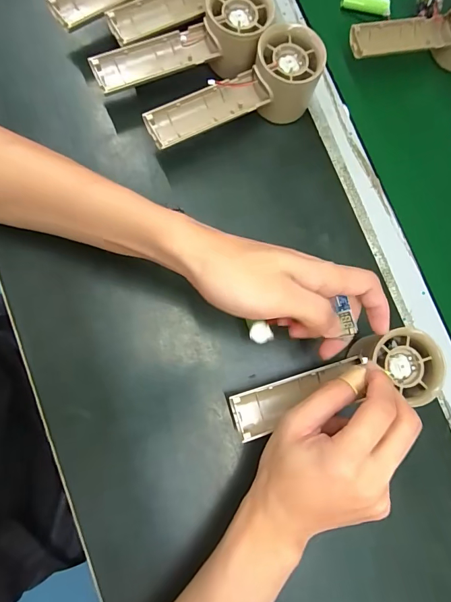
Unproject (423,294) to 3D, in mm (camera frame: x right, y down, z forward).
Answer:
(184, -6, 335)

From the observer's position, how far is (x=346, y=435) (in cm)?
21.2

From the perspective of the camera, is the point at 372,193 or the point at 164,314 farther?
the point at 372,193

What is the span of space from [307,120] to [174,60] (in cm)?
13.0

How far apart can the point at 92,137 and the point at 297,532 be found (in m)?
0.349

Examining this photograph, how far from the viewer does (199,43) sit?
32.9 cm

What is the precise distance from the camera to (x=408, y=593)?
0.952ft

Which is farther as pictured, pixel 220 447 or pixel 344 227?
pixel 344 227

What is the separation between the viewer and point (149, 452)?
29.9 cm

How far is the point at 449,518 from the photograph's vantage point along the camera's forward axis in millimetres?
305

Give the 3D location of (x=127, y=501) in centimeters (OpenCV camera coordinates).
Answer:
(-7.3, 15.1, 28.8)

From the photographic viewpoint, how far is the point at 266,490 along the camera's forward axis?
0.788 ft

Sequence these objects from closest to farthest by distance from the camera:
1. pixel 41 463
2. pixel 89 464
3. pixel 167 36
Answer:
pixel 89 464 < pixel 167 36 < pixel 41 463

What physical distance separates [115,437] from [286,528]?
0.476 ft

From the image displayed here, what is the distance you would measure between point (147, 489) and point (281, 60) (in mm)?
364

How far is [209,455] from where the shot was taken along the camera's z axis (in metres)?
0.297

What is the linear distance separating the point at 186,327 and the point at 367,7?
386mm

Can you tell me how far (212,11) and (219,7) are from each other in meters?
0.010

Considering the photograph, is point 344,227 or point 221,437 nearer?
point 221,437

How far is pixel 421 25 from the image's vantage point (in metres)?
0.363

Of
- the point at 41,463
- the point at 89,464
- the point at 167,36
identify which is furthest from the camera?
the point at 41,463

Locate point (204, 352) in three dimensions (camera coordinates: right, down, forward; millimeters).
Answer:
(-16, 43, 310)

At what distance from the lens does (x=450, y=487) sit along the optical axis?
1.011 feet
